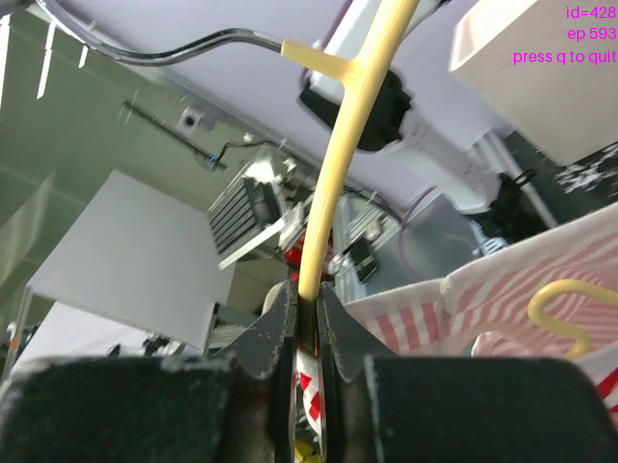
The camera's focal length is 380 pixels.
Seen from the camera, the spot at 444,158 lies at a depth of 50.8 centimeters.
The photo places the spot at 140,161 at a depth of 300.7 centimeters.
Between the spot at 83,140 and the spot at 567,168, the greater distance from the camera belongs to the spot at 83,140.
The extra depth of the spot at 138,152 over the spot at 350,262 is 179.9 centimeters.
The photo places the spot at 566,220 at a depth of 60.1 centimeters.
